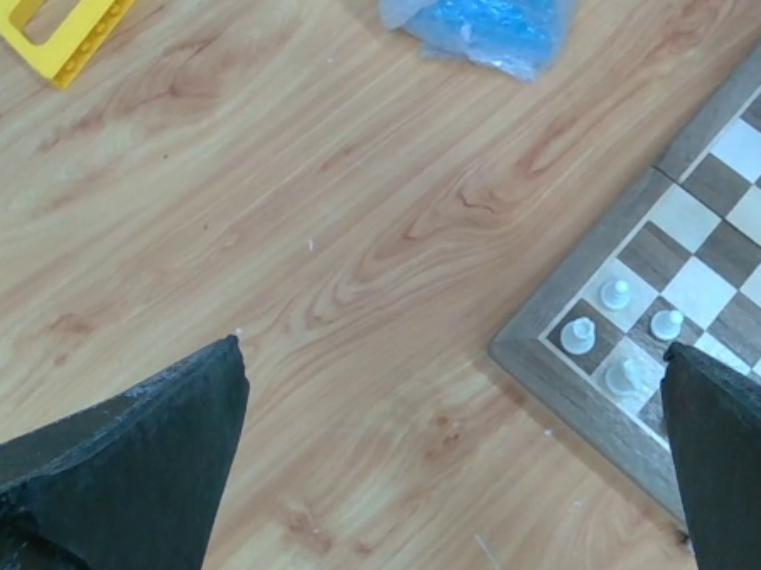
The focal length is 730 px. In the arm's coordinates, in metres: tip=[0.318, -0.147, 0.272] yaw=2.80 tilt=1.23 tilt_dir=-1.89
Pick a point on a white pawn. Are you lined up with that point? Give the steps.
White pawn: at (579, 333)
Where the gripper would land if lowered vertically: (480, 462)
Gap right in the image: about 0.054 m
Gap up in the image: about 0.064 m
Image right, in the arm's axes = (cos(yaw), sin(yaw)) = (cos(2.80), sin(2.80)) = (-0.942, 0.335)
Image up, in the arm's axes = (-sin(yaw), cos(yaw)) = (-0.335, -0.942)
Move = gap right * image right + gap up * image up = 0.054 * (-0.942, 0.335) + 0.064 * (-0.335, -0.942) = (-0.072, -0.042) m
Goal = tip + move = (0.318, -0.147) + (-0.072, -0.042) = (0.246, -0.189) m
Length of the move = sqrt((-0.072)^2 + (-0.042)^2) = 0.083 m
Lined up (within 0.02 m)? 0.083 >= 0.02, so no
